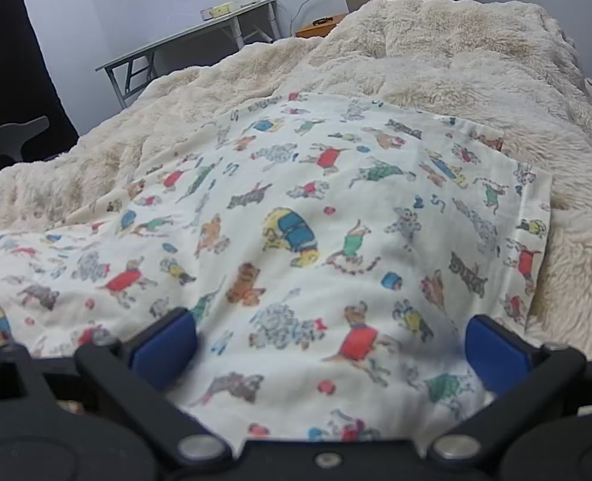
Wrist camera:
What depth does the camera see pixel x=67, y=56 at? I need it in cm. No need to be exact. Answer in JSON. Answer: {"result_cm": 229}
How far off is pixel x=84, y=10 from whoever took this picture? I need it in cm. No need to be exact. Answer in JSON. Answer: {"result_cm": 235}
What's the straight distance from pixel x=230, y=40 over to pixel x=84, y=10? I need it in cm. No need to be exact. Answer in JSON. Answer: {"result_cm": 126}
Measure pixel x=574, y=244 to pixel x=3, y=216, straight line. I need it in cm. No need to be exact. Answer in JSON. Answer: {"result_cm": 107}
which is deeper pixel x=574, y=244 or pixel x=230, y=40
Answer in JSON. Answer: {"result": "pixel x=230, y=40"}
What's the distance from my viewpoint to pixel x=561, y=274? I need it in cm. No need to be exact. Answer in JSON. Answer: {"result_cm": 18}
Tell me how far into the scene pixel x=427, y=50 sits, measured from the camera. I need it in cm. No need to be exact. Answer in JSON. Answer: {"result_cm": 61}
